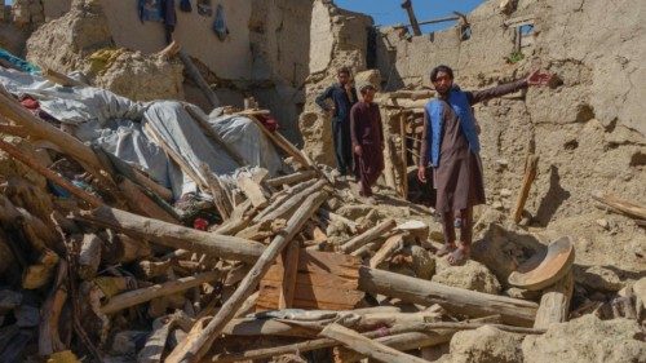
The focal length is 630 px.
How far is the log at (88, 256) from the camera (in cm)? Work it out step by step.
Opposite edges: (93, 233), (86, 279)
True size ~ 26.1 cm
Size in pixels = sqrt((93 - 86)**2 + (279 - 233)**2) = 47 px
Depth = focal length * true size / size in pixels = 630 * 26.1 / 47 = 349.9 cm
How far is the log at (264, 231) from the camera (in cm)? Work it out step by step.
Opposite edges: (236, 236), (286, 220)
True size ~ 35.9 cm
Size in pixels = sqrt((286 - 236)**2 + (236 - 220)**2) = 52 px
Depth = focal length * true size / size in pixels = 630 * 35.9 / 52 = 434.9 cm
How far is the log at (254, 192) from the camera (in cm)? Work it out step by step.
Opposite edges: (241, 175), (264, 206)
True size ~ 35.0 cm
Size in pixels = sqrt((264 - 241)**2 + (206 - 175)**2) = 39 px
Depth = focal length * true size / size in pixels = 630 * 35.0 / 39 = 565.4 cm
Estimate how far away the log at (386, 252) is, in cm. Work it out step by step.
Opposite edges: (368, 263), (404, 234)
True size ~ 33.8 cm
Size in pixels = sqrt((404 - 368)**2 + (263 - 234)**2) = 46 px
Depth = focal length * true size / size in pixels = 630 * 33.8 / 46 = 462.9 cm
